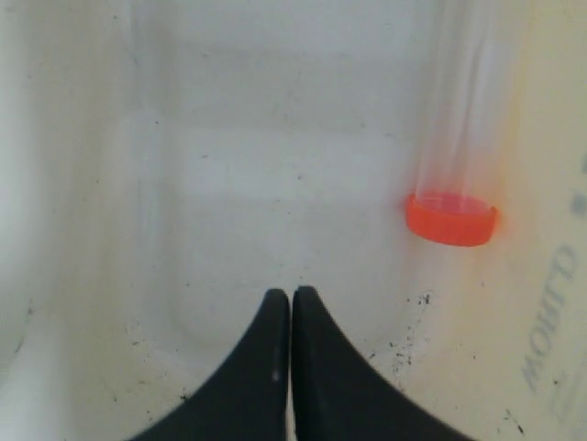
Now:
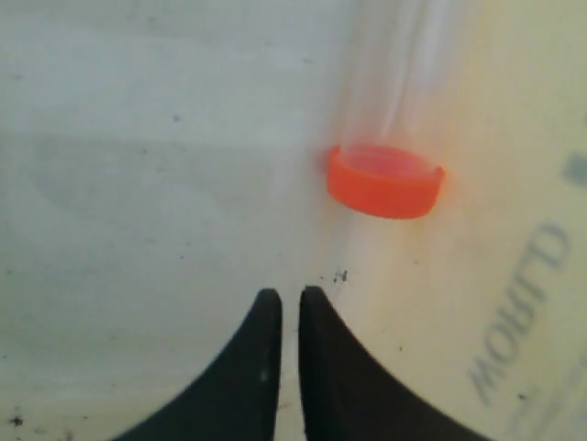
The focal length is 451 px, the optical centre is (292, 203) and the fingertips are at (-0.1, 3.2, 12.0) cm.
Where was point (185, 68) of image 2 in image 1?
[307, 145]
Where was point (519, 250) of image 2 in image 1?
[547, 268]
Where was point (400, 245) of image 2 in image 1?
[467, 272]
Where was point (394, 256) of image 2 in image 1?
[464, 281]
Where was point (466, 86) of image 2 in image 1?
[508, 147]
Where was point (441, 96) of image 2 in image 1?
[490, 154]
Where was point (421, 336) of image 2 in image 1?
[487, 344]
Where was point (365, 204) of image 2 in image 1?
[435, 234]
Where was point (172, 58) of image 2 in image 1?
[299, 139]
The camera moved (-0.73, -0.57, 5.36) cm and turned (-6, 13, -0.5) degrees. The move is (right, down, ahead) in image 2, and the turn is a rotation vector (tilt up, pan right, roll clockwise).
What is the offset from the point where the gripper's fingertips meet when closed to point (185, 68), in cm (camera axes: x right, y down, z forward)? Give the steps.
Match in image 1: (307, 145)
Lens distortion: small
Without the rotation = (307, 145) rotated by (6, -13, 0.5) degrees = (203, 94)
Shift in y = 94 - 68 = 26 px
Pixels from centre = 94 - 203 = -109 px
Depth = (focal length * move down - pixels from centre * move ahead) / shift = (451 * (-0.57) - (-109) * 5.36) / 26 = (-257.07 - (-584.24)) / 26 = 327.17 / 26 = 12.6 cm
Right of the camera = (x - centre x) * depth / focal length = (185 - 292) * 12.6 / 451 = -3.0 cm
Down from the camera = (y - centre y) * depth / focal length = (68 - 203) * 12.6 / 451 = -3.8 cm
Offset = (right, down, depth) - fingertips = (-3.0, -3.8, 12.6) - (-0.1, 3.2, 12.0) = (-2.9, -7.0, 0.6) cm
If I closed now, would that point be between the fingertips? no
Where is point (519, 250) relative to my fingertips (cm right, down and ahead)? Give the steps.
Match in image 1: (547, 268)
Lens distortion: small
Without the rotation = (547, 268) rotated by (6, -13, 0.5) degrees = (423, 218)
Shift in x = 423 - 519 = -96 px
Pixels from centre = 423 - 292 = 131 px
Depth = (focal length * move right - pixels from centre * move ahead) / shift = (451 * (-0.73) - 131 * 5.36) / (-96) = (-329.23 - 702.16) / (-96) = -1031.39 / (-96) = 10.7 cm
Right of the camera = (x - centre x) * depth / focal length = (519 - 292) * 10.7 / 451 = 5.4 cm
Down from the camera = (y - centre y) * depth / focal length = (250 - 203) * 10.7 / 451 = 1.1 cm
Offset = (right, down, depth) - fingertips = (5.4, 1.1, 10.7) - (-0.1, 3.2, 12.0) = (5.5, -2.1, -1.3) cm
If I closed now, would that point be between the fingertips? no
